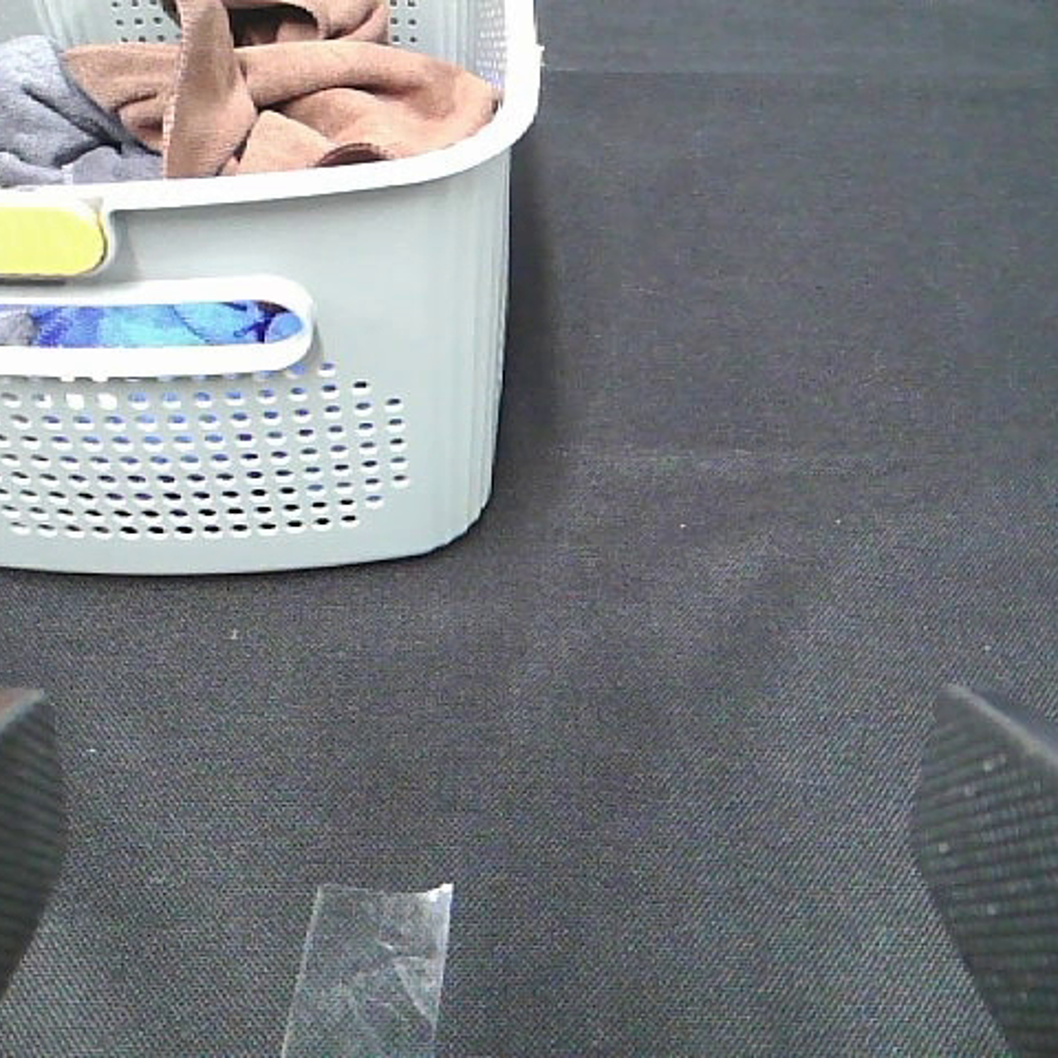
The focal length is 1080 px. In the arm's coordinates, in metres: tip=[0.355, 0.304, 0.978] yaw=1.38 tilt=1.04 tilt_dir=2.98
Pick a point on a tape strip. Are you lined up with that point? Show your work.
Tape strip: at (369, 970)
Going straight down, the gripper lands: below the image
Gap right in the image ≈ -0.042 m
Gap up in the image ≈ 0.044 m
Image right, in the arm's axes = (cos(yaw), sin(yaw)) = (cos(1.38), sin(1.38)) = (0.190, 0.982)
Image up, in the arm's axes = (-sin(yaw), cos(yaw)) = (-0.982, 0.190)
Move = gap right × image right + gap up × image up = -0.042 × (0.190, 0.982) + 0.044 × (-0.982, 0.190) = (-0.051, -0.033) m
Target = tip + move = (0.355, 0.304) + (-0.051, -0.033) = (0.304, 0.271) m
Length of the move = √((-0.051)² + (-0.033)²) = 0.061 m
Lined up (within 0.02 m)? 0.061 ≥ 0.02, so no
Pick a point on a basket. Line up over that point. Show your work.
Basket: at (210, 439)
Going straight down, the gripper lands: below the image
Gap right in the image ≈ -0.099 m
Gap up in the image ≈ 0.192 m
Image right, in the arm's axes = (cos(yaw), sin(yaw)) = (cos(1.38), sin(1.38)) = (0.190, 0.982)
Image up, in the arm's axes = (-sin(yaw), cos(yaw)) = (-0.982, 0.190)
Move = gap right × image right + gap up × image up = -0.099 × (0.190, 0.982) + 0.192 × (-0.982, 0.190) = (-0.207, -0.061) m
Target = tip + move = (0.355, 0.304) + (-0.207, -0.061) = (0.148, 0.243) m
Length of the move = √((-0.207)² + (-0.061)²) = 0.216 m
Already lined up (within 0.02 m)? 0.216 ≥ 0.02, so no
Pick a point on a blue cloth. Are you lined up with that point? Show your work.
Blue cloth: at (144, 325)
Going straight down, the gripper lands: below the image
Gap right in the image ≈ -0.132 m
Gap up in the image ≈ 0.246 m
Image right, in the arm's axes = (cos(yaw), sin(yaw)) = (cos(1.38), sin(1.38)) = (0.190, 0.982)
Image up, in the arm's axes = (-sin(yaw), cos(yaw)) = (-0.982, 0.190)
Move = gap right × image right + gap up × image up = -0.132 × (0.190, 0.982) + 0.246 × (-0.982, 0.190) = (-0.267, -0.083) m
Target = tip + move = (0.355, 0.304) + (-0.267, -0.083) = (0.088, 0.221) m
Length of the move = √((-0.267)² + (-0.083)²) = 0.280 m
Lined up (within 0.02 m)? 0.280 ≥ 0.02, so no
